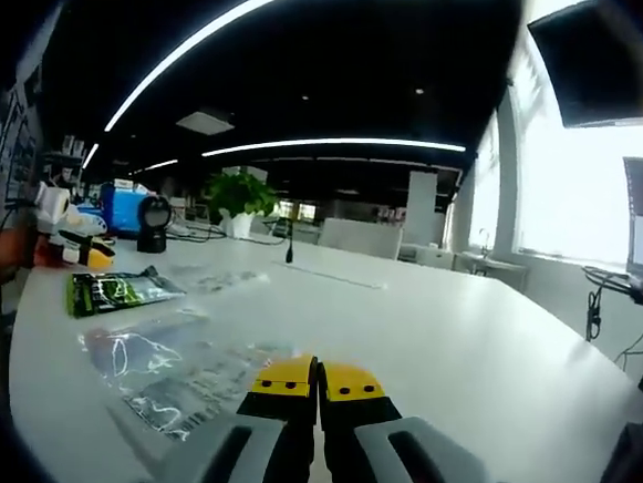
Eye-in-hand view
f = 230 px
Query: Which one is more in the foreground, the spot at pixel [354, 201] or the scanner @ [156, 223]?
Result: The scanner @ [156, 223].
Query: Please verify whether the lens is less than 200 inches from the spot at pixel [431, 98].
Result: Yes.
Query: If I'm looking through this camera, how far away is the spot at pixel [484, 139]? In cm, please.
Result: About 283.2 centimetres.
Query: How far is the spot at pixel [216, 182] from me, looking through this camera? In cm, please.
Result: About 95.3 centimetres.
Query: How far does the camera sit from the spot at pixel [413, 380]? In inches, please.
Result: About 6.4 inches.
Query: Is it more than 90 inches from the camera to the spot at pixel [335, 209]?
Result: Yes.
